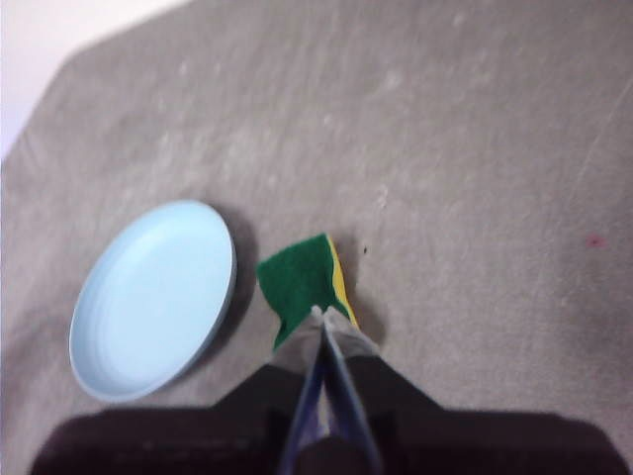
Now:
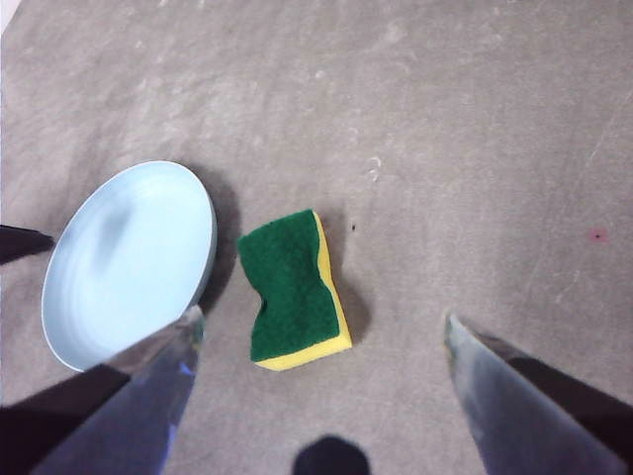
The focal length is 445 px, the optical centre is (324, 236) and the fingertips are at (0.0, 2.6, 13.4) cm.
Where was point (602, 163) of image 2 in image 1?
[593, 177]
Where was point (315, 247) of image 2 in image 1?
[329, 268]
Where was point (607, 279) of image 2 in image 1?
[608, 280]
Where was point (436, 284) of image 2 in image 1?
[446, 296]
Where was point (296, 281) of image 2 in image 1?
[312, 300]
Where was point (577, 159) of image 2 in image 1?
[568, 175]
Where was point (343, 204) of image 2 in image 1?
[354, 230]
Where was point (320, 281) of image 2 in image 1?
[336, 298]
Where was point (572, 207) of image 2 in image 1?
[568, 218]
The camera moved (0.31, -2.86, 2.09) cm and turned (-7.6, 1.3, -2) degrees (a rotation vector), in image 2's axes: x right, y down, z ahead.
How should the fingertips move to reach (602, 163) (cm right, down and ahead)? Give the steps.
Same point in image 1: (593, 177)
Lens distortion: small
With the camera's turn undone = (593, 177) rotated by (7.6, -1.3, 2) degrees = (589, 126)
Shift in y = 126 - 163 = -37 px
Pixels from centre = 126 - 236 = -110 px
Depth = (focal length * move down - pixels from centre * move ahead) / shift = (445 * (-2.86) - (-110) * 2.09) / (-37) = (-1272.7 - (-229.9)) / (-37) = -1042.8 / (-37) = 28.2 cm
Right of the camera = (x - centre x) * depth / focal length = (602 - 324) * 28.2 / 445 = 17.6 cm
Down from the camera = (y - centre y) * depth / focal length = (163 - 236) * 28.2 / 445 = -4.6 cm
From the fingertips = (right, down, depth) - fingertips = (17.6, -4.6, 28.2) - (0.0, 2.6, 13.4) = (17.6, -7.2, 14.8) cm
Between the fingers? no
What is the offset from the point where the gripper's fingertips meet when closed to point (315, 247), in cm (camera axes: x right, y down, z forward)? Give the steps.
Same point in image 1: (329, 268)
Lens distortion: small
With the camera's turn undone = (329, 268) rotated by (7.6, -1.3, 2) degrees = (319, 209)
Shift in y = 209 - 247 = -38 px
Pixels from centre = 209 - 236 = -27 px
Depth = (focal length * move down - pixels from centre * move ahead) / shift = (445 * (-2.86) - (-27) * 2.09) / (-38) = (-1272.7 - (-56.43)) / (-38) = -1216.27 / (-38) = 32.0 cm
Right of the camera = (x - centre x) * depth / focal length = (315 - 324) * 32.0 / 445 = -0.6 cm
Down from the camera = (y - centre y) * depth / focal length = (247 - 236) * 32.0 / 445 = 0.8 cm
From the fingertips = (right, down, depth) - fingertips = (-0.6, 0.8, 32.0) - (0.0, 2.6, 13.4) = (-0.6, -1.8, 18.6) cm
Between the fingers? no
